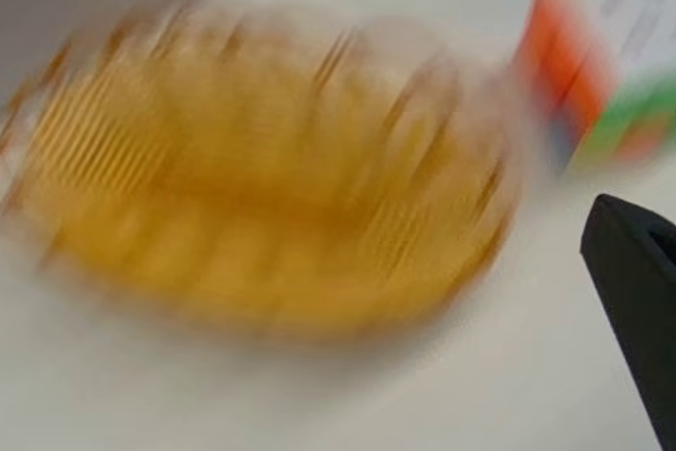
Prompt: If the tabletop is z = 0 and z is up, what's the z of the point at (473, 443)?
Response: It's 0 millimetres up.

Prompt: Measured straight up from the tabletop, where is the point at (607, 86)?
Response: Its height is 53 millimetres.

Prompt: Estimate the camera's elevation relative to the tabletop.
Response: The camera is at 329 millimetres.

